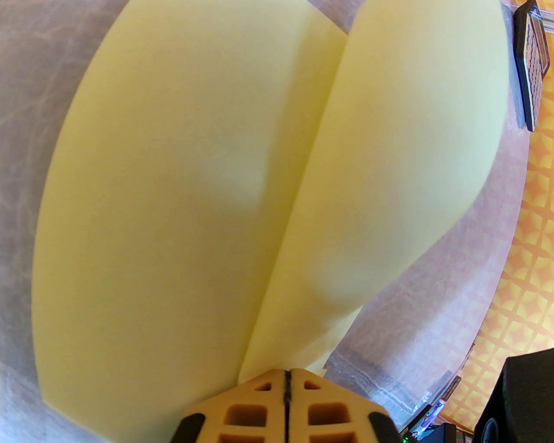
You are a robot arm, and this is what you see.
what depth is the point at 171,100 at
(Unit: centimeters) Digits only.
4.7
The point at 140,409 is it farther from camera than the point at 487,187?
No
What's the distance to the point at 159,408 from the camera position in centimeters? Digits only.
6.6
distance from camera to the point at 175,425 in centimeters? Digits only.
7.2
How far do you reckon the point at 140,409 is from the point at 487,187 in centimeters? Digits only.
24.0
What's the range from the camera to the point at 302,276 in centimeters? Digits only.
8.1
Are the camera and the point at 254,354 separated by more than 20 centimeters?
No
